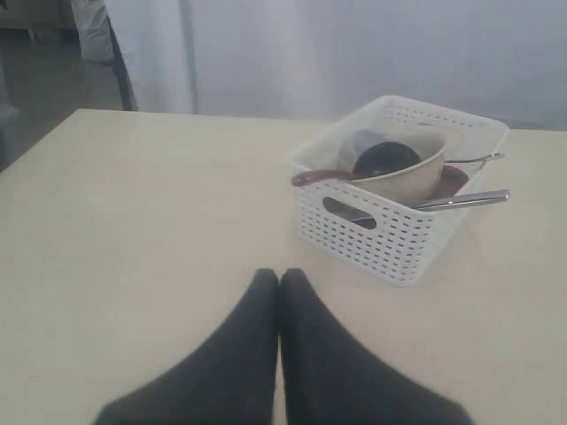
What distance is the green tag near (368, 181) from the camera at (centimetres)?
I'd need a view that shows the green tag, and this one doesn't.
